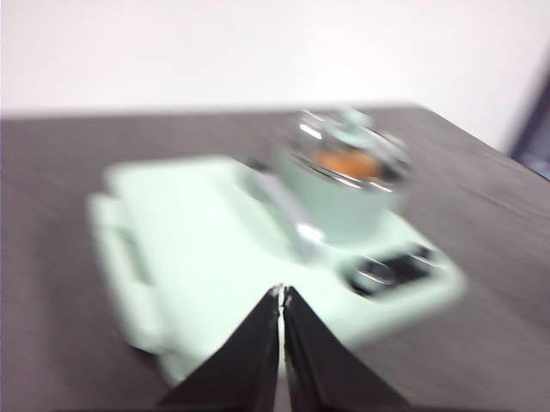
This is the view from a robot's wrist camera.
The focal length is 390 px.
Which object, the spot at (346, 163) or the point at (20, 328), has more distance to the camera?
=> the spot at (346, 163)
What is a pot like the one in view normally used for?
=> Cooking food
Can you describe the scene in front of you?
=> A pale mint-green appliance with a flat top sits on a dark brownish surface, with a pale wall behind it. A round pot with a see-through top and something orange inside stands on its right side, next to a long grey handle and a dark panel with round knobs. The view is blurry, and the dark tips of my gripper show at the bottom.
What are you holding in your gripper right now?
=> Nothing visible
